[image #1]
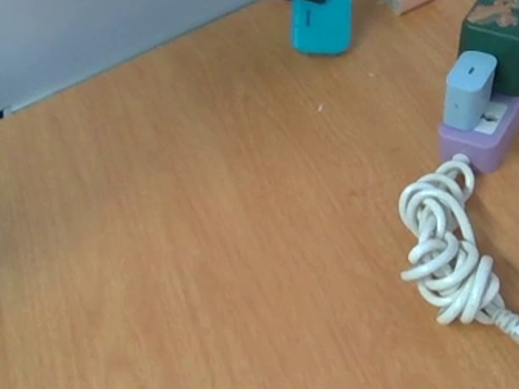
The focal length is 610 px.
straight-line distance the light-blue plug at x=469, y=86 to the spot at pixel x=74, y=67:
51 cm
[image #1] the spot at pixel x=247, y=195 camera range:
53 cm
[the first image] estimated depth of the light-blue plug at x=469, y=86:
45 cm
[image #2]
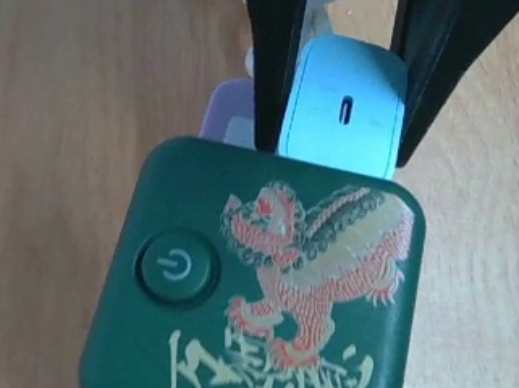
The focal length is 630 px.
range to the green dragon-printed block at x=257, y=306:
11 cm
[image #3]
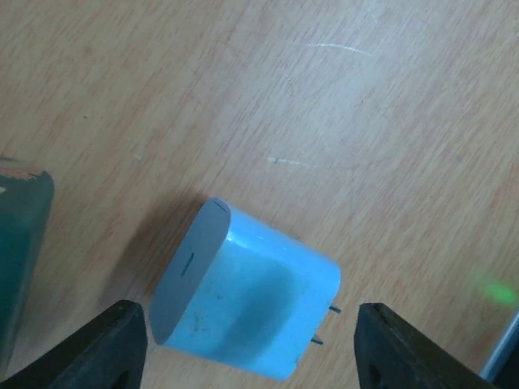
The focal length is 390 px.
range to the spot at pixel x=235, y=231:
10 cm
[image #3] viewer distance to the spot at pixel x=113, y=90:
11 cm
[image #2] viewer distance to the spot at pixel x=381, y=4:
26 cm
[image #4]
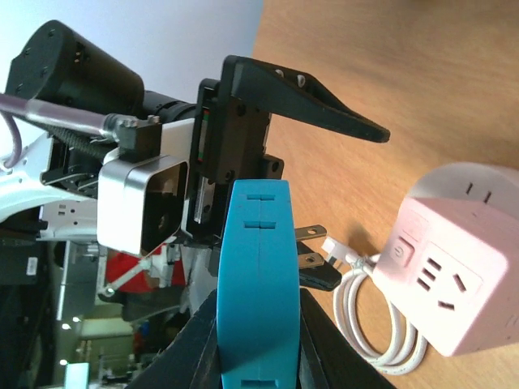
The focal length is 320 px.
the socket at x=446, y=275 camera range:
15 cm
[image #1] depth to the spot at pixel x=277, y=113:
59 cm
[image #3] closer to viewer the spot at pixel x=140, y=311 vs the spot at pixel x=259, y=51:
the spot at pixel x=140, y=311
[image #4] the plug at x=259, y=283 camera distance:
7 cm
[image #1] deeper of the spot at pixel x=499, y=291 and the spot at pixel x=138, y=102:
the spot at pixel x=138, y=102
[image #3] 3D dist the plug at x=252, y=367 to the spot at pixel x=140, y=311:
4 cm
